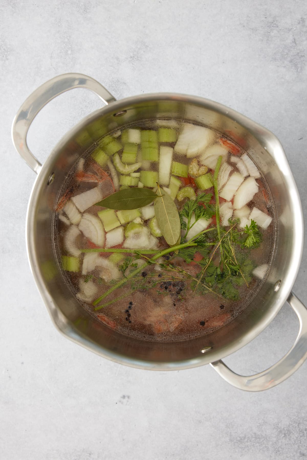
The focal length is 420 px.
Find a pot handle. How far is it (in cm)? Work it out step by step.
Location: (42, 101)
Opposite edges: (13, 141), (86, 75)
Apparent size = √((86 − 13)² + (141 − 75)²) = 98 px
Physical size ≈ 8.7 cm
Depth = focal length × physical size ÷ apparent size = 420 × 8.7 ÷ 98 = 37.3 cm
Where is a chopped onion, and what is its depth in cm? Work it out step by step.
Location: (193, 139)
Opposite edges: (174, 150), (212, 130)
Apparent size = √((212 − 174)² + (150 − 130)²) = 43 px
Physical size ≈ 4.4 cm
Depth = focal length × physical size ÷ apparent size = 420 × 4.4 ÷ 43 = 43.0 cm
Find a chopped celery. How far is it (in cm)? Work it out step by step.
Location: (149, 145)
Opposite edges: (147, 129), (151, 161)
Apparent size = √((151 − 147)² + (161 − 129)²) = 32 px
Physical size ≈ 3.2 cm
Depth = focal length × physical size ÷ apparent size = 420 × 3.2 ÷ 32 = 42.0 cm
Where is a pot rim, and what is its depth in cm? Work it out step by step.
Location: (283, 285)
Opposite edges: (55, 327), (281, 145)
Apparent size = √((281 − 55)² + (327 − 145)²) = 290 px
Physical size ≈ 26.1 cm
Depth = focal length × physical size ÷ apparent size = 420 × 26.1 ÷ 290 = 37.8 cm
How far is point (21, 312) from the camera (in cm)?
46.4
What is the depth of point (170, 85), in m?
0.45
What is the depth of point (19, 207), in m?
0.46
